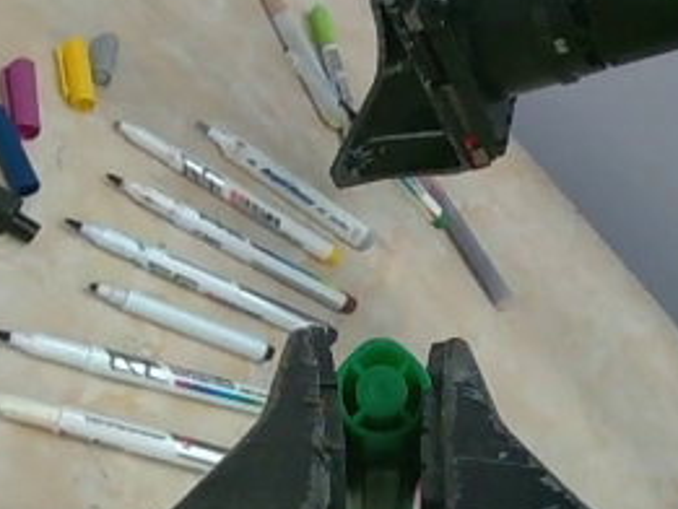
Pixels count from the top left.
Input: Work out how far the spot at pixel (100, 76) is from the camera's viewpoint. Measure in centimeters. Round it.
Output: The spot at pixel (100, 76) appears at a camera distance of 49 centimeters.
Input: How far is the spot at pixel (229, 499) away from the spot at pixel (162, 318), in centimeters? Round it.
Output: A straight line from the spot at pixel (229, 499) to the spot at pixel (162, 318) would be 34 centimeters long.
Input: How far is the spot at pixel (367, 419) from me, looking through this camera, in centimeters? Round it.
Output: In this image, the depth of the spot at pixel (367, 419) is roughly 11 centimeters.
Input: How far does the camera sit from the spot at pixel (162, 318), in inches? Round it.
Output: The estimated depth of the spot at pixel (162, 318) from the camera is 17 inches.
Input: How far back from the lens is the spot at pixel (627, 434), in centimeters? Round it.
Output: From the lens, the spot at pixel (627, 434) is about 61 centimeters away.
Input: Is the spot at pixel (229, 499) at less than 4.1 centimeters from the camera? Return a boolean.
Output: false
